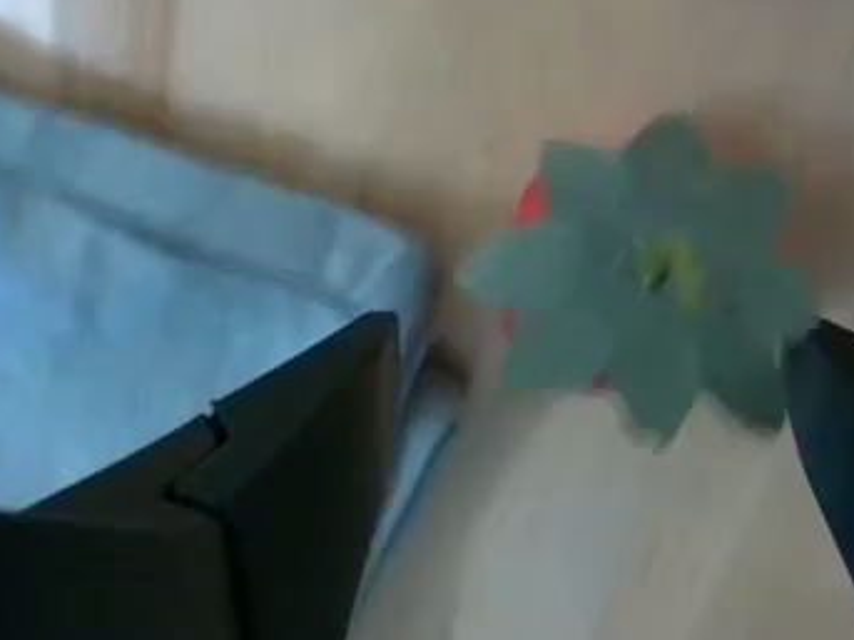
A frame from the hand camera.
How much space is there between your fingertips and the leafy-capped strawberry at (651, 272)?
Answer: 0.8 inches
